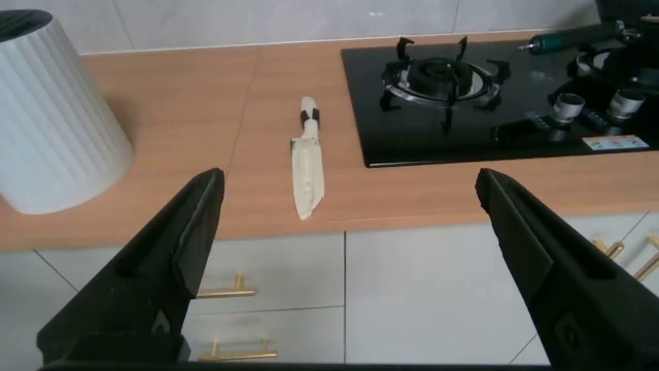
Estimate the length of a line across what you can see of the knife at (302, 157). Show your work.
Physical size ≈ 3.7 cm
Edge pixels: (292, 158), (322, 157)
Apparent size = √((322 − 292)² + (158 − 157)²) = 30 px
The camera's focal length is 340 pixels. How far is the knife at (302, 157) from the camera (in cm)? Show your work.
Depth = focal length × physical size ÷ apparent size = 340 × 3.7 ÷ 30 = 41.9 cm
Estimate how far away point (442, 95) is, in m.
0.527
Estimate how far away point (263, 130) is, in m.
0.469
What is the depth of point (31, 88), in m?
0.347
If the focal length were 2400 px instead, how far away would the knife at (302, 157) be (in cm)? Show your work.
Depth = focal length × physical size ÷ apparent size = 2400 × 3.7 ÷ 30 = 296.0 cm
